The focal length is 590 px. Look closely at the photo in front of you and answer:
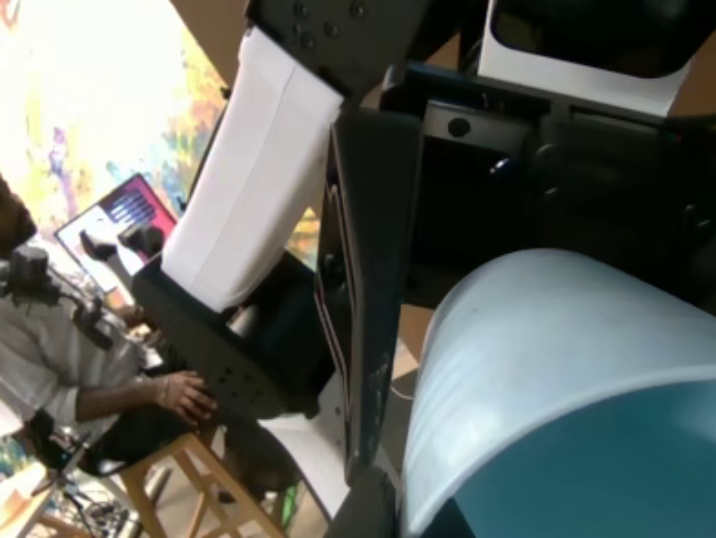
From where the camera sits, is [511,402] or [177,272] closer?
[511,402]

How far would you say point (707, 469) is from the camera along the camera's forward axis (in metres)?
0.113

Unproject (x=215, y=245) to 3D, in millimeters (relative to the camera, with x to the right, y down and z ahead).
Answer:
(-80, -13, 343)

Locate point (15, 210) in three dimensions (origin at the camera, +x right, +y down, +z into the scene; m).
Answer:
(-0.930, -0.158, 1.676)

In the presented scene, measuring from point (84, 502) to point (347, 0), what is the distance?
2.980 metres

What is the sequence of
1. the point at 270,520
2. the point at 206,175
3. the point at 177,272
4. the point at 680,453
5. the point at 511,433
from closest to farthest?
1. the point at 511,433
2. the point at 680,453
3. the point at 206,175
4. the point at 177,272
5. the point at 270,520

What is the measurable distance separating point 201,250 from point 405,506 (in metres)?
0.292

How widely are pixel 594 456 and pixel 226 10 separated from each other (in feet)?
2.748

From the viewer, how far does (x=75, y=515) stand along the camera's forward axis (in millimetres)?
2605

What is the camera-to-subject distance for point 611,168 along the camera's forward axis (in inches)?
5.64

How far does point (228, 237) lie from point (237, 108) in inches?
3.17

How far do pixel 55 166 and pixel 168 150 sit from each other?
53.1 cm

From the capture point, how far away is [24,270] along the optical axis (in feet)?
4.627

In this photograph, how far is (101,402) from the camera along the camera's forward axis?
153.9 centimetres

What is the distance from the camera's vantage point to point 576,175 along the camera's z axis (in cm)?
14.7

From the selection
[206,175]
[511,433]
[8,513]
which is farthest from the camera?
[8,513]

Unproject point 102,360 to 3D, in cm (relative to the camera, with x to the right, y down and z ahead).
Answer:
(-66.0, 23.8, 158.1)

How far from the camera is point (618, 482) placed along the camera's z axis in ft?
0.405

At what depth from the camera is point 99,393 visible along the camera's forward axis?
5.067 ft

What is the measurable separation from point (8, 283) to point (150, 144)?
56.04 inches

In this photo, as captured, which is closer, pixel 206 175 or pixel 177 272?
pixel 206 175

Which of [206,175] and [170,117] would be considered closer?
[206,175]

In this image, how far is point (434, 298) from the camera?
0.179 metres
